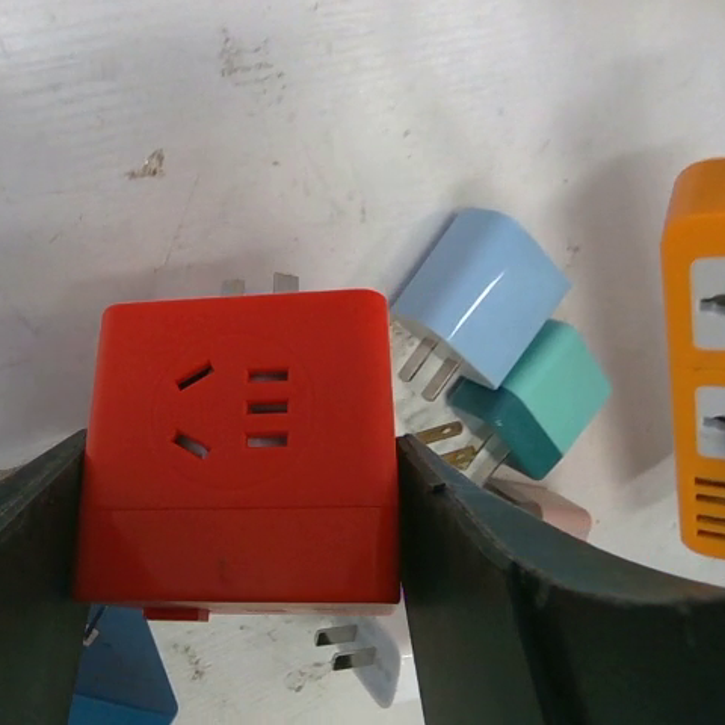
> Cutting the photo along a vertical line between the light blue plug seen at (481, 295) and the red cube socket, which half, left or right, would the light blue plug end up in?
right
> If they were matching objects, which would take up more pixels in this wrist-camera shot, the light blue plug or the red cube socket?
the red cube socket
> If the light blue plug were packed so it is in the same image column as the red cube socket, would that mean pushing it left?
yes
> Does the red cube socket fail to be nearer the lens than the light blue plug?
no
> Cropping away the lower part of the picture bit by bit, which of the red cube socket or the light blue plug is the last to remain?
the light blue plug
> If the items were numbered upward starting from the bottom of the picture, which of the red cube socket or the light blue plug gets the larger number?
the light blue plug
